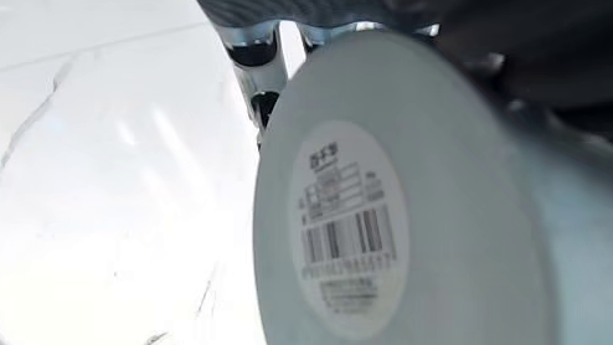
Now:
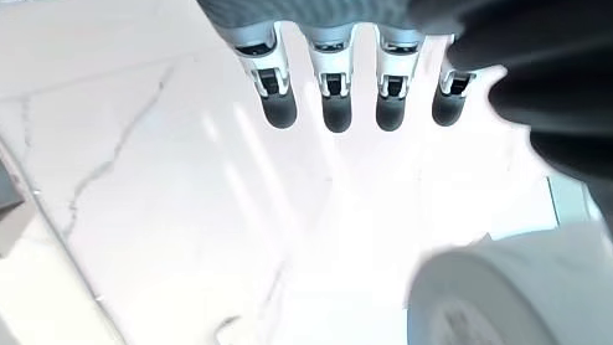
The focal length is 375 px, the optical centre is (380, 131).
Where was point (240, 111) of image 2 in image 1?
[154, 110]
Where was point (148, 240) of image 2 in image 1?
[50, 260]
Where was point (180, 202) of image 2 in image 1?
[87, 215]
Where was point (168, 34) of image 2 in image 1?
[61, 25]
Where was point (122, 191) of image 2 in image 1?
[14, 207]
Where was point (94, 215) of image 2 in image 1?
out of view
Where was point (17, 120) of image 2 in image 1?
out of view
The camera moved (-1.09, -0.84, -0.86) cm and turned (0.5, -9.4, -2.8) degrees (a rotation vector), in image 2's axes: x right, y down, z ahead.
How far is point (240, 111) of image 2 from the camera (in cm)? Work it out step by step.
In image 1: (154, 110)
Lens distortion: small
Without the rotation = (154, 110) rotated by (-0.5, 9.4, 2.8) degrees = (232, 106)
Parallax in x = 232 - 240 = -8 px, too small to triangulate
Depth by eye ≈ 77.6 cm
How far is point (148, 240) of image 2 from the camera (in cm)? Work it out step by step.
In image 1: (50, 260)
Lens distortion: small
Without the rotation = (50, 260) rotated by (-0.5, 9.4, 2.8) degrees = (140, 235)
Parallax in x = 140 - 148 = -8 px, too small to triangulate
Depth by eye ≈ 68.5 cm
